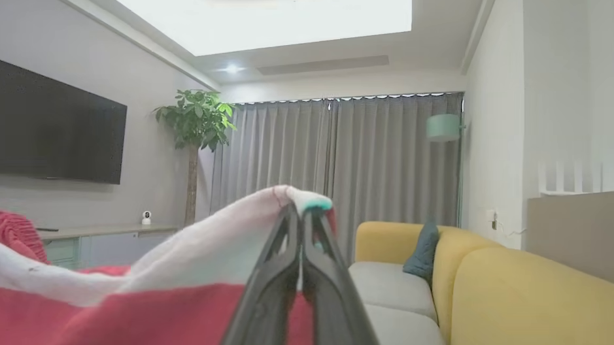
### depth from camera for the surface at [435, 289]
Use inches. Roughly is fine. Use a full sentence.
In this image, the depth of the surface at [435, 289] is roughly 70 in.

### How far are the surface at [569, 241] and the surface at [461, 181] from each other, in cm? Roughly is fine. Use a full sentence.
The straight-line distance between the surface at [569, 241] and the surface at [461, 181] is 246 cm.

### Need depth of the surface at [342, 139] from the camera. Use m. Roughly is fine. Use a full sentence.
The surface at [342, 139] appears at a camera distance of 3.93 m.

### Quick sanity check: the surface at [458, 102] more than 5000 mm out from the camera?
Nope.

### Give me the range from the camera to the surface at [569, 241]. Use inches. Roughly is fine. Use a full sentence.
From the lens, the surface at [569, 241] is about 42 in away.

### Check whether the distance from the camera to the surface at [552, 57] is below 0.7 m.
Nope.

